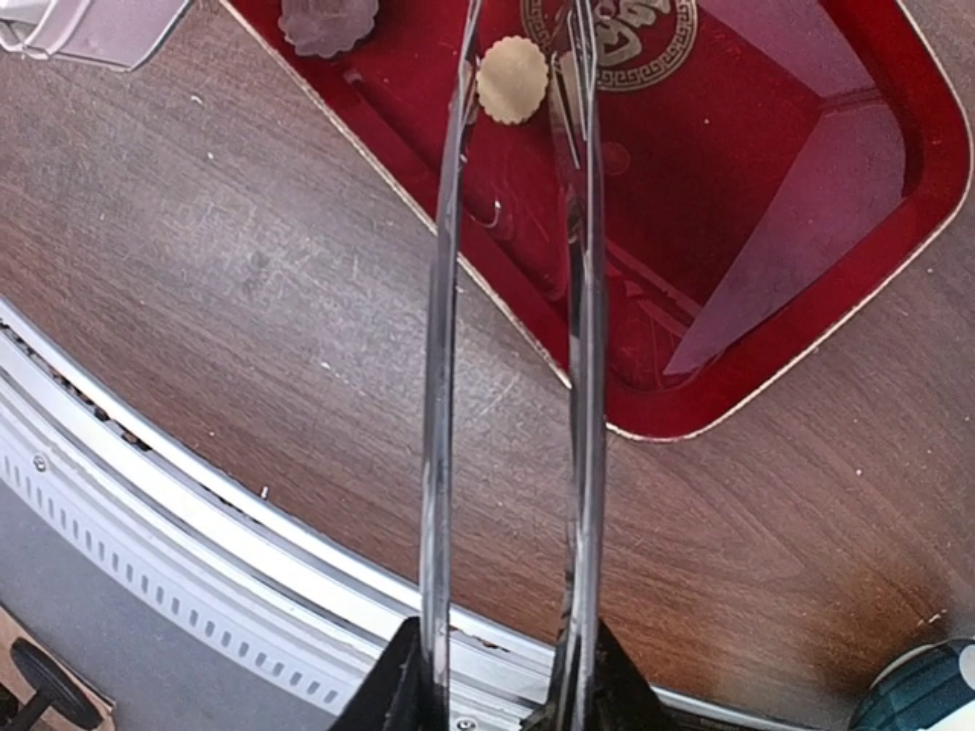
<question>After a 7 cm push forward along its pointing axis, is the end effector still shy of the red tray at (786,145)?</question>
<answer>Yes.</answer>
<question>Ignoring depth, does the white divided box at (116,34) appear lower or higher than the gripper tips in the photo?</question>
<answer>Higher.</answer>
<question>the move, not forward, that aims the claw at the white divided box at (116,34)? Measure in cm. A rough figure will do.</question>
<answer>left by 13 and up by 14</answer>
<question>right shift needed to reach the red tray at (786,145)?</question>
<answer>Yes.</answer>
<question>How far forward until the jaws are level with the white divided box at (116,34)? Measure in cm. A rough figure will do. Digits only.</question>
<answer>9</answer>
